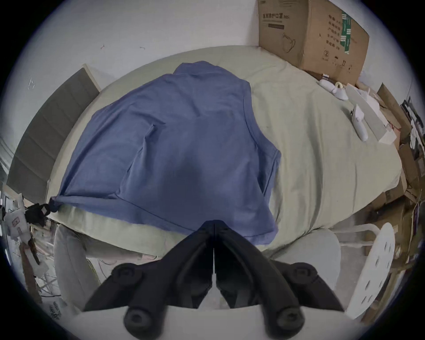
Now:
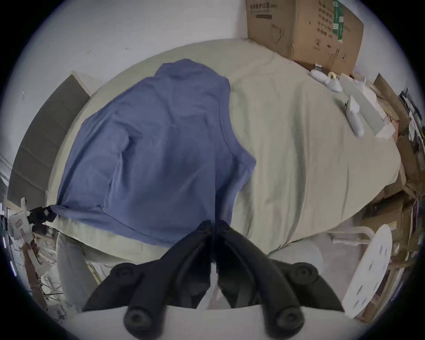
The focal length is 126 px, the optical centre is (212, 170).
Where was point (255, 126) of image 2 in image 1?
[277, 124]
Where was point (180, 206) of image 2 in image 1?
[210, 193]
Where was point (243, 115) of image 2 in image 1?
[265, 114]
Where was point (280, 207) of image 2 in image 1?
[304, 195]
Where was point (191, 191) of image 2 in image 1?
[222, 178]
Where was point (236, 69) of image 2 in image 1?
[253, 74]
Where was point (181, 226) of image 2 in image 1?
[212, 212]
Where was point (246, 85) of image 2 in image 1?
[264, 89]
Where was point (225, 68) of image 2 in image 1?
[242, 72]
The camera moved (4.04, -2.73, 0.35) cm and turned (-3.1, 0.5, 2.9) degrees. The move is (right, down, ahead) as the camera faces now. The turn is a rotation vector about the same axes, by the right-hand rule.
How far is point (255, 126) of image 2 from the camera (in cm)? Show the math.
In image 1: (277, 124)
Lens distortion: too large to triangulate
Depth by eye: about 19.8 cm
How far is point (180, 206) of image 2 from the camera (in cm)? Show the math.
In image 1: (210, 193)
Lens distortion: small
Corrected for the turn = (210, 193) rotated by (3.1, -0.5, -2.9) degrees = (210, 186)
Shift in x = 210 - 180 = 30 px
Pixels from centre = 210 - 212 = -2 px
Depth = (focal length * move right - pixels from centre * move ahead) / shift = (126 * 4.04 - (-2) * 0.35) / 30 = (509.04 - (-0.7)) / 30 = 509.74 / 30 = 17.0 cm
